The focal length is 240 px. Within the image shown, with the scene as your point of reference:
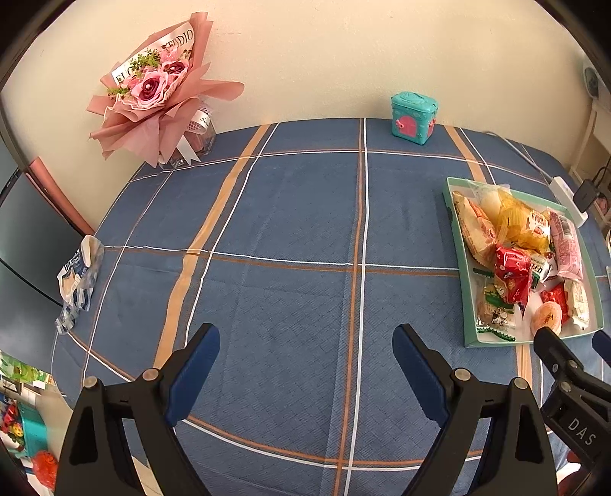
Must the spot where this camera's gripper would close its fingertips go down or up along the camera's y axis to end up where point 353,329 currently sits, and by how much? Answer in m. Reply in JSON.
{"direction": "down", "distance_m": 0.032}

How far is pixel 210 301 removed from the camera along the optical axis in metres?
0.266

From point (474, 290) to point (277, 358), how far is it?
0.747 feet

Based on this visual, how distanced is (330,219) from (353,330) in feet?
0.478

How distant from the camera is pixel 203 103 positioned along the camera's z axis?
36.0 cm

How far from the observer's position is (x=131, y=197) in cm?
45.6

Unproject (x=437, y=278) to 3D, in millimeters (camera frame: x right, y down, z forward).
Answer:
(150, 18, 235)

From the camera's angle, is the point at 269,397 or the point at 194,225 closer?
the point at 269,397

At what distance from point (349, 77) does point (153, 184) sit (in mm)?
506

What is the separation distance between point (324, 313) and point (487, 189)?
0.278m

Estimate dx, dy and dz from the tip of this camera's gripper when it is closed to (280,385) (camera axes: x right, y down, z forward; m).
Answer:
(-0.023, 0.086, 0.075)

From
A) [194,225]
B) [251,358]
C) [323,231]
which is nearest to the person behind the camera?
[251,358]

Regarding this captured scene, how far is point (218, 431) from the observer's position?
0.183m

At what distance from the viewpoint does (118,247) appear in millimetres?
364

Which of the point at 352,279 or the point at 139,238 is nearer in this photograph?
the point at 352,279

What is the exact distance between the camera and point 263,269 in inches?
10.98

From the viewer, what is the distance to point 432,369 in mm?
70

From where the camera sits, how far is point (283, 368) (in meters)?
0.215

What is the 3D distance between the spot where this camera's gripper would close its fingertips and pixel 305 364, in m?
0.105

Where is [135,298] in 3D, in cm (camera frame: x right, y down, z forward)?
(-25.8, 5.5, 28.9)

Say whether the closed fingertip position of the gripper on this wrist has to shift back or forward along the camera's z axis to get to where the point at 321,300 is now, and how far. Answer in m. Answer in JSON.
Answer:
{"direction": "forward", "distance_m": 0.116}

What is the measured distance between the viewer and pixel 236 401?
0.200m

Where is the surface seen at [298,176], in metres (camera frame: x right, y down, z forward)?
(-0.010, -0.136, 0.356)

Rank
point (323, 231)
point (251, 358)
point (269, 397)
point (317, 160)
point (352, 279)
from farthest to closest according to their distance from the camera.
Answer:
point (317, 160) → point (323, 231) → point (352, 279) → point (251, 358) → point (269, 397)

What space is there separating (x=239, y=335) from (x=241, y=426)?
101mm

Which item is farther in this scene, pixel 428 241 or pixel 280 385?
pixel 428 241

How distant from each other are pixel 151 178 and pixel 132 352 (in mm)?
442
